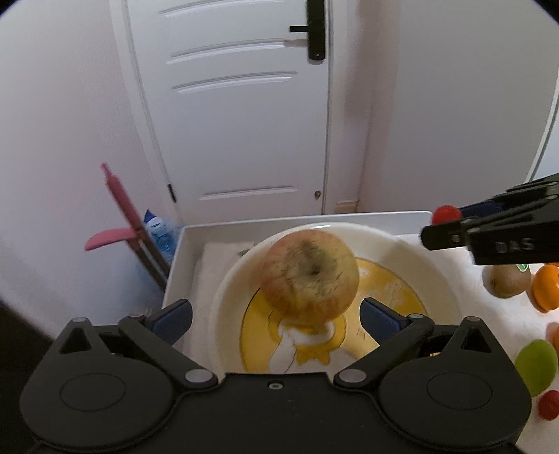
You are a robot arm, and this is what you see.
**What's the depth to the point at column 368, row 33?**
725 millimetres

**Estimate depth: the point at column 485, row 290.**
215 millimetres

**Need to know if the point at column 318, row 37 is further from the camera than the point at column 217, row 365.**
Yes

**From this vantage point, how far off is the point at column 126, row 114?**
843 millimetres

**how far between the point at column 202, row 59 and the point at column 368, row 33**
654 millimetres

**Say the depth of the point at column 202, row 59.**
788 millimetres

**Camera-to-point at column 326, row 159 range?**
1161 millimetres

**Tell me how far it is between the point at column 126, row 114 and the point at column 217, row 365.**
1075 millimetres

